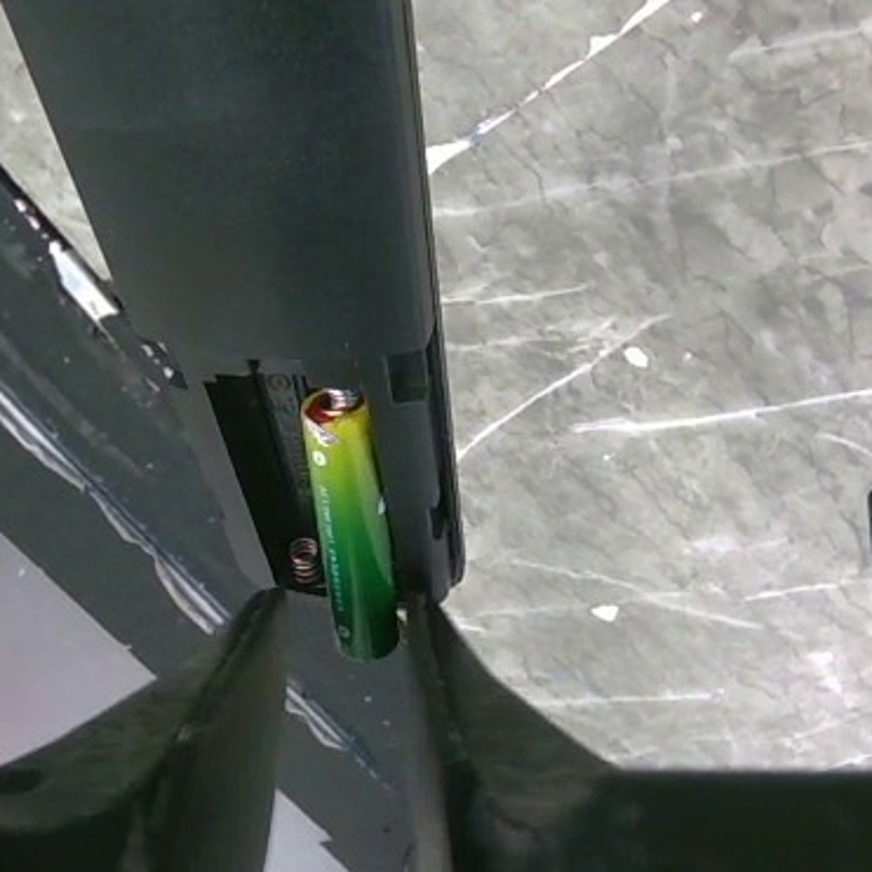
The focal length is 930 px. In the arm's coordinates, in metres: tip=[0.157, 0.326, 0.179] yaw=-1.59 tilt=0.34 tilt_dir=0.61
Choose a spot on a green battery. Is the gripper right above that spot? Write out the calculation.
Green battery: pixel (353, 525)
Where the gripper would land: (342, 604)
Gap right in the picture ≈ 0.006 m
Gap up in the picture ≈ 0.024 m
Picture right, in the arm's axes = (cos(yaw), sin(yaw)) = (cos(-1.59), sin(-1.59)) = (-0.019, -1.000)
Picture up, in the arm's axes = (-sin(yaw), cos(yaw)) = (1.000, -0.019)
Move = gap right * picture right + gap up * picture up = 0.006 * (-0.019, -1.000) + 0.024 * (1.000, -0.019) = (0.024, -0.006) m
New position = tip + move = (0.157, 0.326) + (0.024, -0.006) = (0.181, 0.320) m
Distance to move = sqrt(0.024^2 + (-0.006)^2) = 0.025 m
Lined up (within 0.02 m)? 0.025 >= 0.02, so no
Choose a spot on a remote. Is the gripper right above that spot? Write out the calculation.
Remote: pixel (238, 172)
Where the gripper would land: (342, 604)
Gap right in the picture ≈ -0.002 m
Gap up in the picture ≈ 0.074 m
Picture right, in the arm's axes = (cos(yaw), sin(yaw)) = (cos(-1.59), sin(-1.59)) = (-0.019, -1.000)
Picture up, in the arm's axes = (-sin(yaw), cos(yaw)) = (1.000, -0.019)
Move = gap right * picture right + gap up * picture up = -0.002 * (-0.019, -1.000) + 0.074 * (1.000, -0.019) = (0.074, 0.001) m
New position = tip + move = (0.157, 0.326) + (0.074, 0.001) = (0.231, 0.327) m
Distance to move = sqrt(0.074^2 + 0.001^2) = 0.074 m
Lined up (within 0.02 m)? 0.074 >= 0.02, so no
